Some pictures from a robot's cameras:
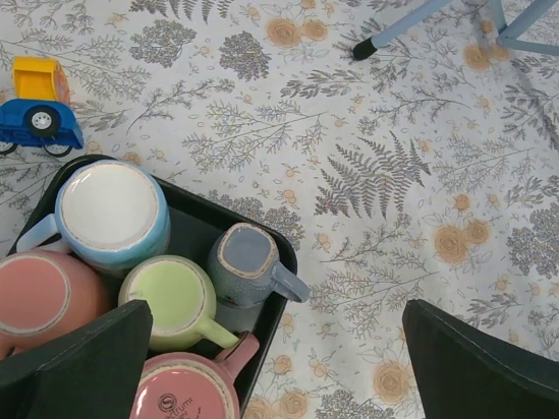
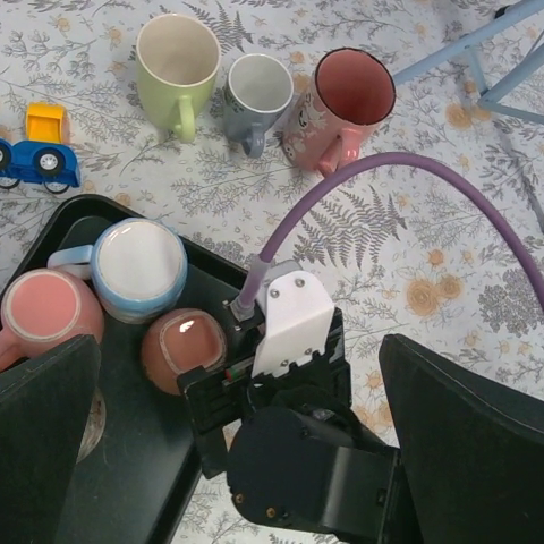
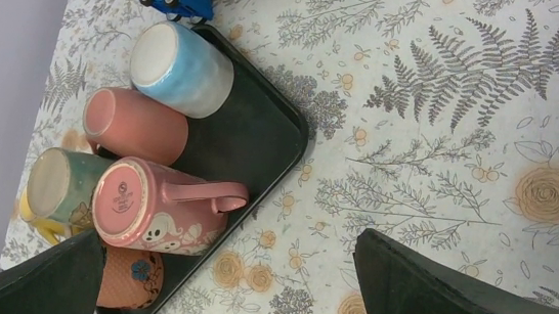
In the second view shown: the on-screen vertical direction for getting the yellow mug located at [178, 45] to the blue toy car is down
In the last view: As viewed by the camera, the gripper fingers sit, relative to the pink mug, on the right.
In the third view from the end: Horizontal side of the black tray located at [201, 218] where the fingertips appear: right
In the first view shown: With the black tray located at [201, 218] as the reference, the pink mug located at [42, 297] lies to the left in the picture.
